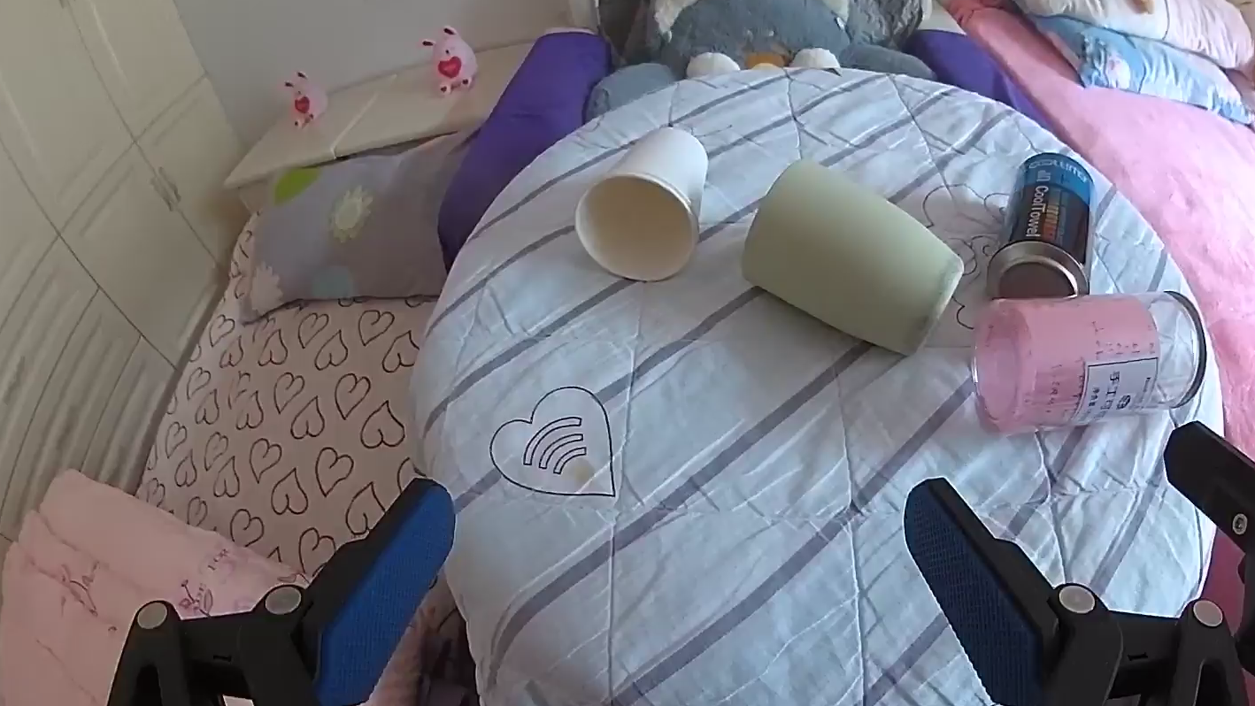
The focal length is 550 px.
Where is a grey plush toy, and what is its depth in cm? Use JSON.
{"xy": [739, 19], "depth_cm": 85.8}
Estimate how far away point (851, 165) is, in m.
0.39
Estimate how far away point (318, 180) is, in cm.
101.2
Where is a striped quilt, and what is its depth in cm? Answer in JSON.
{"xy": [732, 469], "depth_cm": 25.3}
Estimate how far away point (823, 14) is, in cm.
85.7
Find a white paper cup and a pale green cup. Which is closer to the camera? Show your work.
White paper cup: pixel (643, 203), depth ≈ 31.1 cm
Pale green cup: pixel (847, 257), depth ≈ 25.9 cm
Compare the depths: 25.9 < 31.1
Answer: pale green cup
